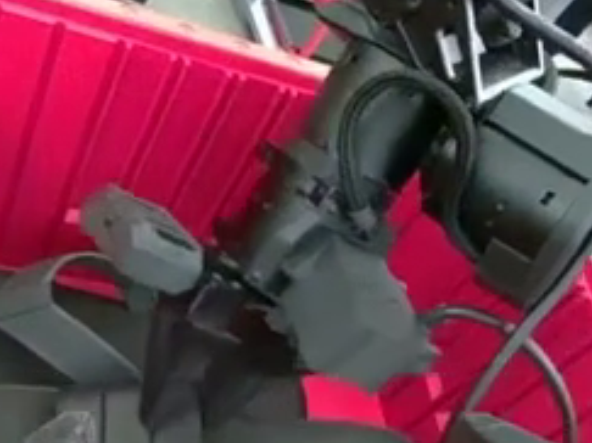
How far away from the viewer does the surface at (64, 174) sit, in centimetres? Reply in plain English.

In this image, the depth of the surface at (64, 174) is roughly 46.3 centimetres.

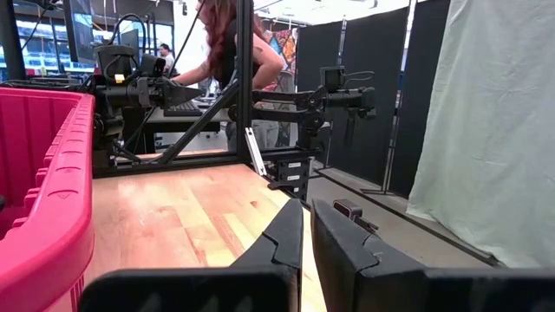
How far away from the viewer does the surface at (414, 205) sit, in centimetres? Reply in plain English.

In this image, the depth of the surface at (414, 205) is roughly 240.1 centimetres.

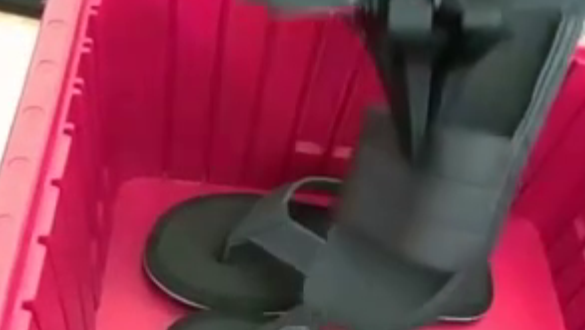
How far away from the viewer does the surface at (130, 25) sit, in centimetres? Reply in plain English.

In this image, the depth of the surface at (130, 25) is roughly 44.6 centimetres.

